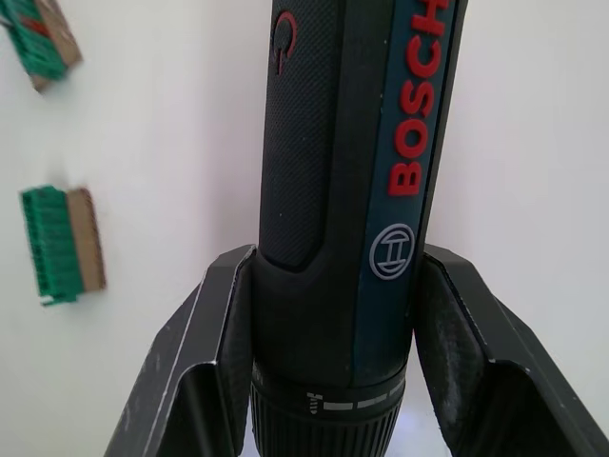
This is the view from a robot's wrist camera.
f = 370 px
Report the depth value at the spot at pixel (365, 95). Measure in meters. About 0.061 m.
How far into the scene is the spot at pixel (412, 253), counting from the camera in meters? About 0.072 m.
Work out how far the spot at pixel (335, 119) is from the camera's viewpoint. Measure in meters. About 0.063 m.
Could you tell me how far apart the spot at pixel (320, 217) and the spot at pixel (187, 335) really are in meters? About 0.031 m.
Please report the distance between the lens and the spot at pixel (320, 217). Measure in meters. About 0.067 m.
What's the camera depth reading for the spot at pixel (456, 427) in meters? About 0.066 m.
Compute the depth of the spot at pixel (187, 335) in camera coordinates. Measure in meters. About 0.063 m.
